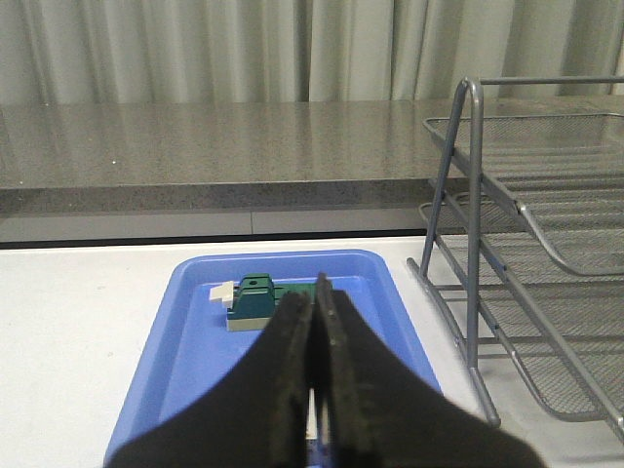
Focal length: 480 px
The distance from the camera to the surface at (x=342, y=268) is 0.620 meters.
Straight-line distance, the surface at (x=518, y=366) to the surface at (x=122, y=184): 0.553 meters.
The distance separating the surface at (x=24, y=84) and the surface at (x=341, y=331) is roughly 1.387 meters.
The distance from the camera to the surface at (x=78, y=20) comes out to 1.176 meters.
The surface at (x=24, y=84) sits 1.218 meters from the camera.
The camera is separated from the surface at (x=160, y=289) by 0.604 meters.
